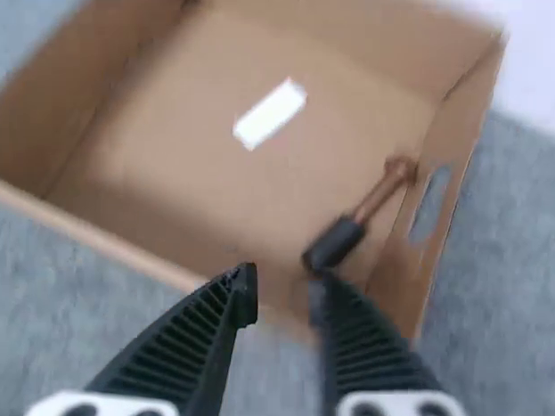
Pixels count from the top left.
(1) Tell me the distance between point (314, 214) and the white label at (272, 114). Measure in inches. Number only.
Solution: 2.6
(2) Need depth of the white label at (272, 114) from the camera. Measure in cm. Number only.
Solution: 24.6
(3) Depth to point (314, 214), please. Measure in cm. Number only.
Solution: 23.1
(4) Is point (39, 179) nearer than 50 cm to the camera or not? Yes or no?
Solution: Yes
